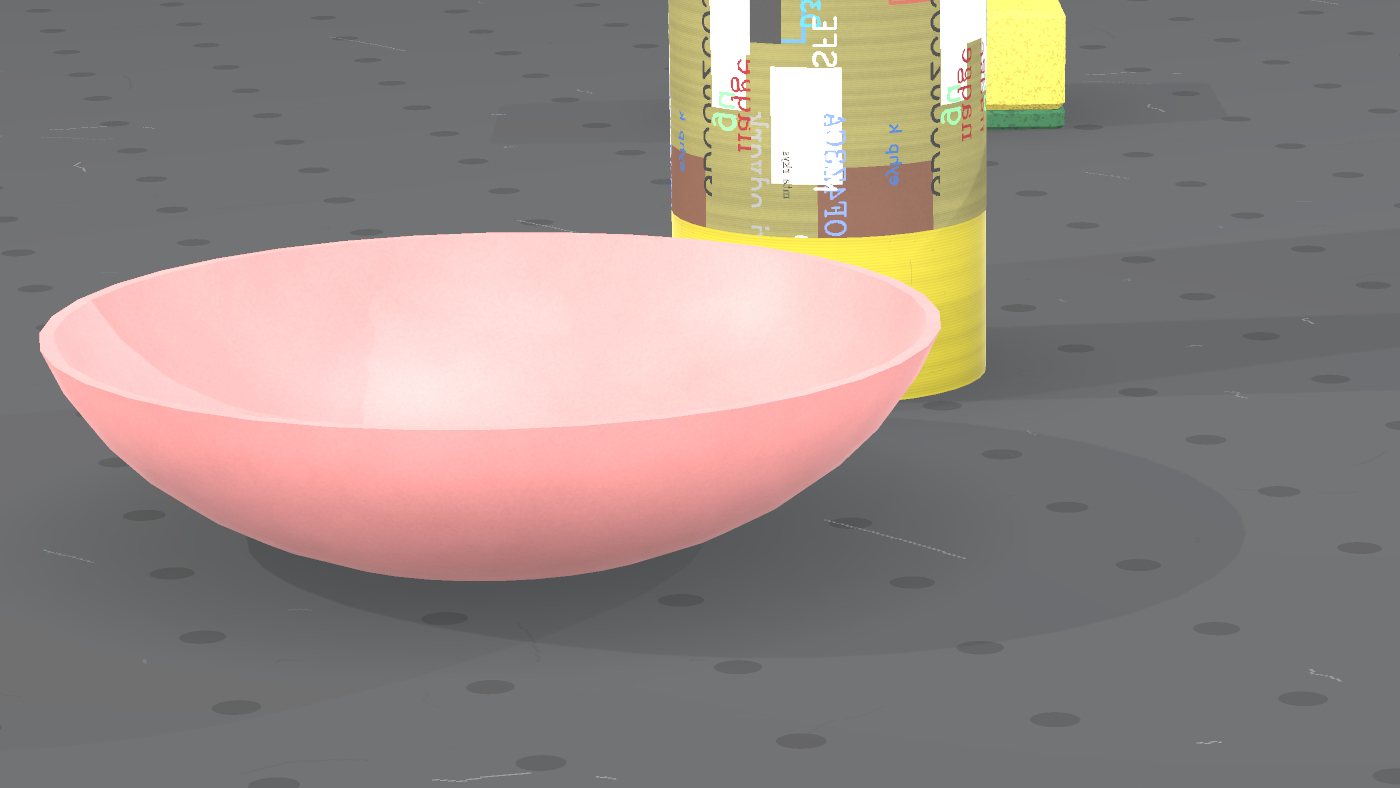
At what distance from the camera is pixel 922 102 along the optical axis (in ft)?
3.63

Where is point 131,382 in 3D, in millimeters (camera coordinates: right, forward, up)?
(-123, 1027, 2)

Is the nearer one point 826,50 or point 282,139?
point 826,50

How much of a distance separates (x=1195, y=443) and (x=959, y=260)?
0.08 m

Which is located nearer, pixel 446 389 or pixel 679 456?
pixel 679 456

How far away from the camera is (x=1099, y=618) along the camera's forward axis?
0.94m

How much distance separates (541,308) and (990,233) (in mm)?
254

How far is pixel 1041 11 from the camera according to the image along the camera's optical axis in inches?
57.42

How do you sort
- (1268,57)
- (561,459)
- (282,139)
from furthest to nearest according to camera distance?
1. (1268,57)
2. (282,139)
3. (561,459)

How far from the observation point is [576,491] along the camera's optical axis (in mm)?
924

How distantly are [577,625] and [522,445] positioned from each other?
0.05m

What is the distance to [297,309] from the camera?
1.07 meters

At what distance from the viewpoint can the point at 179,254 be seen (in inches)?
51.06

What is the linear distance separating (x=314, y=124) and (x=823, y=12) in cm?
42.1

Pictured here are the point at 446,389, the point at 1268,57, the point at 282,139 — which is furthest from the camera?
the point at 1268,57

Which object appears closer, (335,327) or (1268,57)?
(335,327)

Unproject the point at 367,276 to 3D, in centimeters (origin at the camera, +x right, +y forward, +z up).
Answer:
(-7.6, 108.5, 2.7)

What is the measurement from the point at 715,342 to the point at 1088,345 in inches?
5.52

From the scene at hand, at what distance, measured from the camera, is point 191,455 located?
0.94 meters

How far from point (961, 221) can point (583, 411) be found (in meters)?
0.11

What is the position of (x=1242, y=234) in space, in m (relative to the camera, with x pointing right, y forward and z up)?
(0.149, 1.305, 0.044)

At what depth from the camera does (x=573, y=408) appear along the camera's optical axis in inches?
42.13

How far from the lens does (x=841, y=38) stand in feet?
3.60
